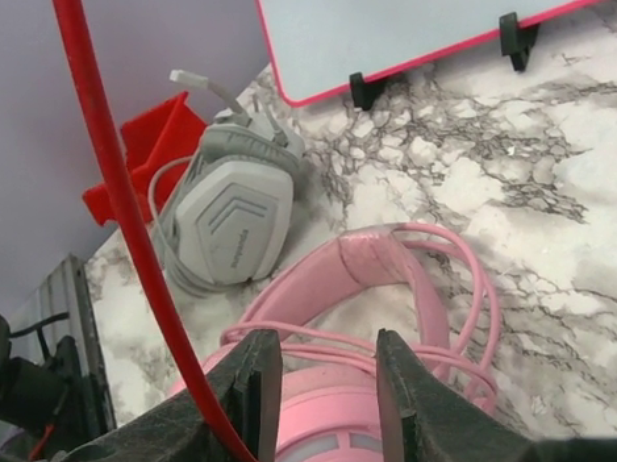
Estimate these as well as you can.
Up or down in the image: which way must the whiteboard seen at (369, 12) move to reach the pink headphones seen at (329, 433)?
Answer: down
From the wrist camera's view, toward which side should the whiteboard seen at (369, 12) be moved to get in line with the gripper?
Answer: left
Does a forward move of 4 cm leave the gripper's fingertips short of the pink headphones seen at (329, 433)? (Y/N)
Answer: N
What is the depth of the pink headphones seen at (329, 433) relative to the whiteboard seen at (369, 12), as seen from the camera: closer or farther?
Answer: closer
